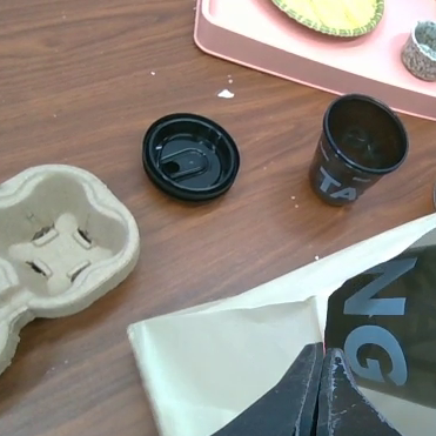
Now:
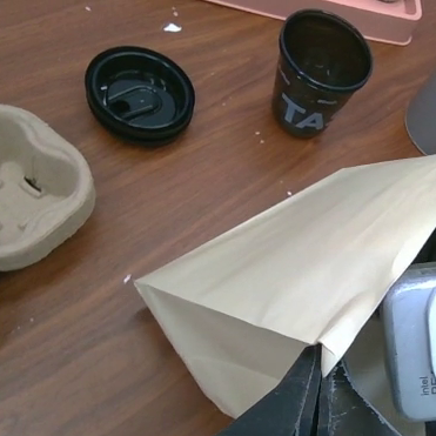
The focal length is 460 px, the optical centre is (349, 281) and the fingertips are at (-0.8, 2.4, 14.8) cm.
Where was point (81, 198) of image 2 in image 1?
[128, 256]
